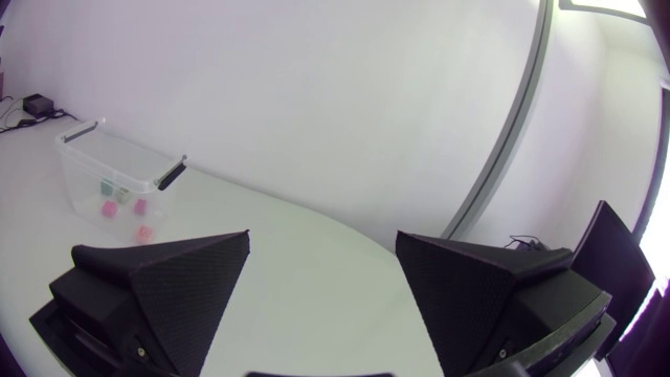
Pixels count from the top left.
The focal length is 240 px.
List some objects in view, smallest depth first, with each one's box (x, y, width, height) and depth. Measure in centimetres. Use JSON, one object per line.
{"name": "pink cube", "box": [136, 225, 18, 19], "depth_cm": 36.1}
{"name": "pink cube", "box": [134, 199, 13, 17], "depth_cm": 44.2}

